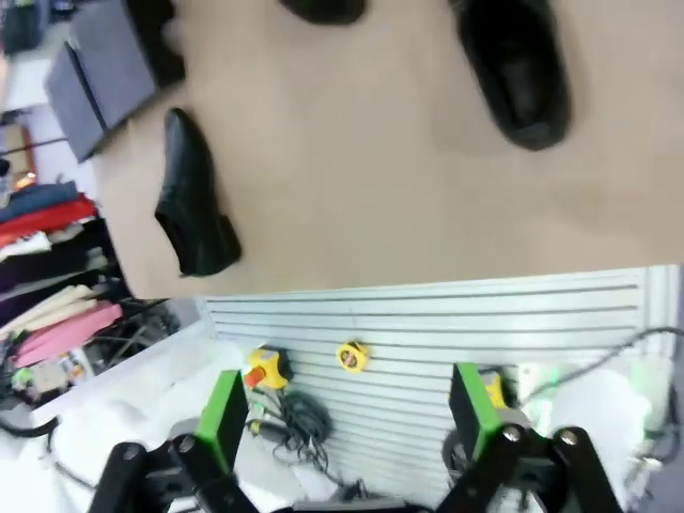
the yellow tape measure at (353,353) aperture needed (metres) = 0.060
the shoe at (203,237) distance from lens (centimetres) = 54.0
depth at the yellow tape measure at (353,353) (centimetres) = 71.1
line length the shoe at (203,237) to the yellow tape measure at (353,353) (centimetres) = 34.5
